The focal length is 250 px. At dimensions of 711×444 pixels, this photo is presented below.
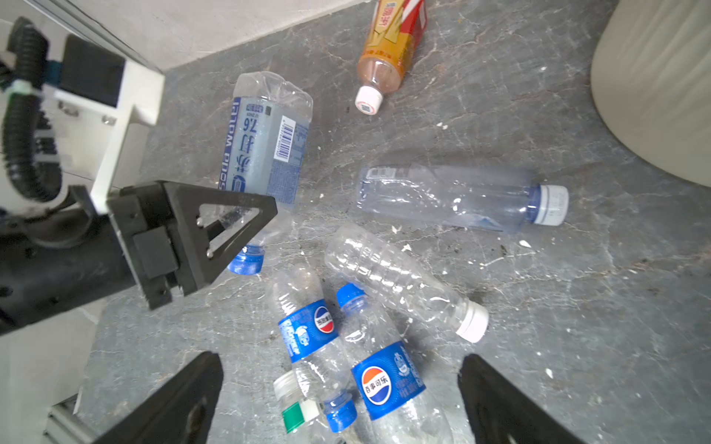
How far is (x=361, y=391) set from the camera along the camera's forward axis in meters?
0.22

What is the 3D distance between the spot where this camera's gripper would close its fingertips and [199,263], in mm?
117

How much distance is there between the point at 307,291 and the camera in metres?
0.27

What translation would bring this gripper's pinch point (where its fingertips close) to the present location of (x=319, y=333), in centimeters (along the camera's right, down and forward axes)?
(-2.1, 5.6, 16.0)

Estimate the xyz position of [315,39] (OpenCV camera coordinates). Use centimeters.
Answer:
(-4.0, -28.3, 41.0)

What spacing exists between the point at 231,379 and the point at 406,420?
176 millimetres

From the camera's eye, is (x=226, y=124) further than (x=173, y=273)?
Yes

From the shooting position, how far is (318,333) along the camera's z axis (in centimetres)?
25.4

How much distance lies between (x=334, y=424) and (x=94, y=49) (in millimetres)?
324

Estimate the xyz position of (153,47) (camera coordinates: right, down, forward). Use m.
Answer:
(-0.424, -0.373, 0.567)

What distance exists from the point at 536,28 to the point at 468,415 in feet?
1.20

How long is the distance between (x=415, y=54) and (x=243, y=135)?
0.863 feet

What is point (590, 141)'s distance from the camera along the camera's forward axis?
235 millimetres

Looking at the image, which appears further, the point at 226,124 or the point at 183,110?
the point at 183,110

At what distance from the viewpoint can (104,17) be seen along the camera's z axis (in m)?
0.51

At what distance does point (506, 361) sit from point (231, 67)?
60.5 cm

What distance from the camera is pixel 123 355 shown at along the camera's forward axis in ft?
1.48

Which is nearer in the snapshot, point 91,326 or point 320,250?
point 320,250

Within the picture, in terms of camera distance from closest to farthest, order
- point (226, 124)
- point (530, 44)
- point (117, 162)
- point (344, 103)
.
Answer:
point (117, 162) < point (530, 44) < point (344, 103) < point (226, 124)

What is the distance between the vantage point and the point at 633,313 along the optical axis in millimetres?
201

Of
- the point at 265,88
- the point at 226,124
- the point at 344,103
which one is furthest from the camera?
the point at 226,124

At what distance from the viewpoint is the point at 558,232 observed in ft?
0.76

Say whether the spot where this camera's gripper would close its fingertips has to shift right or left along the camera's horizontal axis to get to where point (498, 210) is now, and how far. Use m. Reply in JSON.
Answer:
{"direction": "right", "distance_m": 0.137}

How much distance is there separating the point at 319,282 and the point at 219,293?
0.19m

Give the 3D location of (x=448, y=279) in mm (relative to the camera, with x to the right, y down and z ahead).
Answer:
(114, 56, 260)

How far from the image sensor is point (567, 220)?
230 mm

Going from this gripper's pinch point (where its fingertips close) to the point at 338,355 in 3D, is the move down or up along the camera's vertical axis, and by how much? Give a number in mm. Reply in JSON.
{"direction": "down", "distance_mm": 76}
